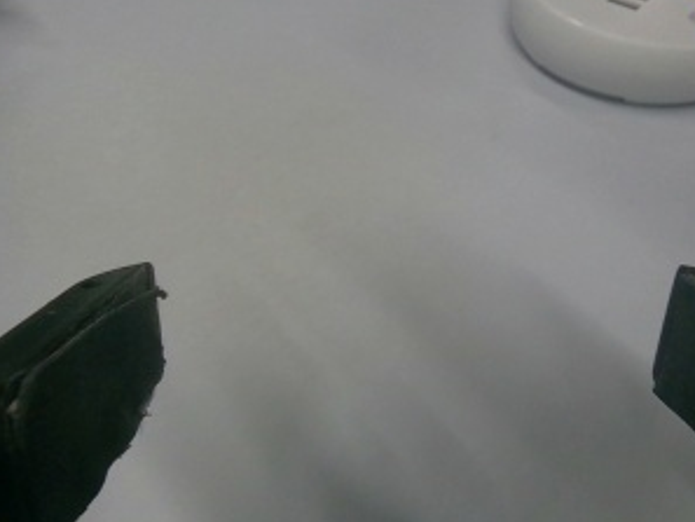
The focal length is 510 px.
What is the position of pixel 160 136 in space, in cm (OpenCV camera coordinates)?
(-8.2, -5.4, 22.3)

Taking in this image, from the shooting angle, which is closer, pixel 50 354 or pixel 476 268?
pixel 50 354

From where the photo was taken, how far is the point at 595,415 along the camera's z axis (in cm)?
14.2

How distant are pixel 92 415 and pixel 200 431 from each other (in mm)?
84

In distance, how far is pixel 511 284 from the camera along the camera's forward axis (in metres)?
0.169

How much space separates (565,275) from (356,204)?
7.8 cm

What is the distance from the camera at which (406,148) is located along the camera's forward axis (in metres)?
0.209

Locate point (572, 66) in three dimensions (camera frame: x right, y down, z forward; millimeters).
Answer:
(95, -82, 212)

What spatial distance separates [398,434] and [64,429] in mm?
98

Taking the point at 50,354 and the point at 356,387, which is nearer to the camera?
the point at 50,354

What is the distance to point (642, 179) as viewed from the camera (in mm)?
191

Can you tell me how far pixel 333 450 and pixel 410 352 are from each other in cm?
3.7

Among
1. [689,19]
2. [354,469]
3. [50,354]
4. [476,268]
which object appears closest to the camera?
[50,354]

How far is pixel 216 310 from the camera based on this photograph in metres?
0.171

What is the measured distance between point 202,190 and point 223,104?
0.176ft

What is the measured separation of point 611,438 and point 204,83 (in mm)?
221

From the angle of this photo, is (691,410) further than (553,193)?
No

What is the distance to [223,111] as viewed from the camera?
23.0 cm

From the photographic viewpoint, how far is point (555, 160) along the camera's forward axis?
0.200 meters

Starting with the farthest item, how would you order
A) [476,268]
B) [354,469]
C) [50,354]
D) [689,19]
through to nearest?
[689,19]
[476,268]
[354,469]
[50,354]

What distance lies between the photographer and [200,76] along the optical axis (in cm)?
24.6

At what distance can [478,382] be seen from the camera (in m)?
0.150

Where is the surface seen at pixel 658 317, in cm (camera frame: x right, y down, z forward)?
(9.8, 1.8, 15.8)
